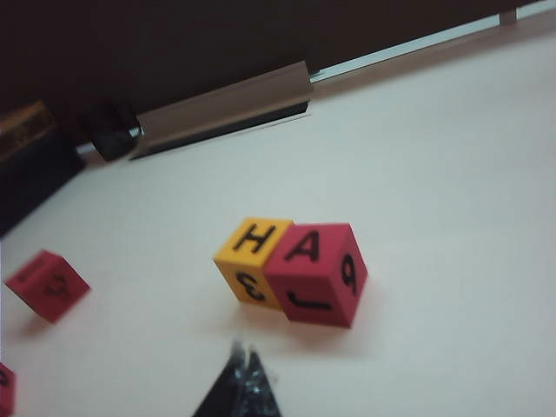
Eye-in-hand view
The z-distance from the camera to the pink-red block at (50, 287) is forty-one centimetres.
To line the gripper up with the pink-red block at (50, 287), it needs to move twenty-three centimetres left.
